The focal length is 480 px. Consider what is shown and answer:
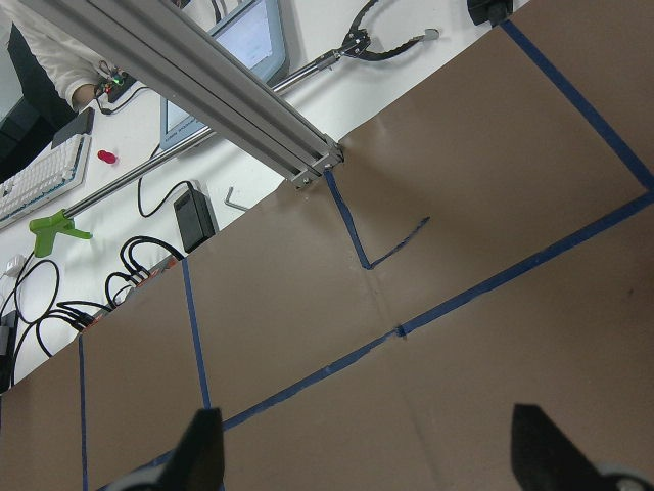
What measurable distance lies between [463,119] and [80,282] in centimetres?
79.7

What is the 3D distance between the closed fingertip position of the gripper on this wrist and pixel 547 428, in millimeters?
58

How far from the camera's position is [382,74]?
2.151ft

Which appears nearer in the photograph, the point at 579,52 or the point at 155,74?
the point at 155,74

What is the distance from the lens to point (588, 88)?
0.415 metres

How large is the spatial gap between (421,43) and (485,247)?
34.3cm

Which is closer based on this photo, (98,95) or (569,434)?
(569,434)

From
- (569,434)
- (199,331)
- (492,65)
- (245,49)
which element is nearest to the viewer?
(569,434)

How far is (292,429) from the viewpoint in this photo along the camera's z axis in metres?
0.476

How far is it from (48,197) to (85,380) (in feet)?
1.909

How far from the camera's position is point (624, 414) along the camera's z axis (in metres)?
0.331

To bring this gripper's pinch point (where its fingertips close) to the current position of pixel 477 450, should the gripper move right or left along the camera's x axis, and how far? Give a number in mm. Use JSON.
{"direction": "right", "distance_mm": 106}

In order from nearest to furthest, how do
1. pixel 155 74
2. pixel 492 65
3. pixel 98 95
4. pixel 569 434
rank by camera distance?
1. pixel 569 434
2. pixel 155 74
3. pixel 492 65
4. pixel 98 95

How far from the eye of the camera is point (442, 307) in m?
0.429

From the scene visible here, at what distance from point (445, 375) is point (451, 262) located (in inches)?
3.99

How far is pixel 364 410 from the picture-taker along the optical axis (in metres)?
0.441

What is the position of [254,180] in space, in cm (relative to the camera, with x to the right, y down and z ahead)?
(-11.5, -10.0, 73.4)

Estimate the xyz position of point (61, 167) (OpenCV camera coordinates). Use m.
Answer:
(-0.602, -0.177, 1.069)

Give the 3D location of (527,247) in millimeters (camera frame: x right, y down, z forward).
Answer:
(168, 1, 403)

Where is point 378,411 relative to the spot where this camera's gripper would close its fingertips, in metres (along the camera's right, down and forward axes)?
(0.033, 0.093, 0.272)

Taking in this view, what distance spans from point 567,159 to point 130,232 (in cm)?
75.0

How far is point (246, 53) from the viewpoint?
79.4cm

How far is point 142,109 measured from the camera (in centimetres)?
100.2

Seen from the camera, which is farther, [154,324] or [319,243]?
[154,324]

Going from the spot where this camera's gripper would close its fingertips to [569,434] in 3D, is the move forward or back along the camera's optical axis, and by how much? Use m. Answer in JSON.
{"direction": "forward", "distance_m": 0.186}

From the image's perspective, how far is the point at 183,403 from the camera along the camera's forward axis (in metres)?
0.572

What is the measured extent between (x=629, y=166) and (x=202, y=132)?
23.64 inches
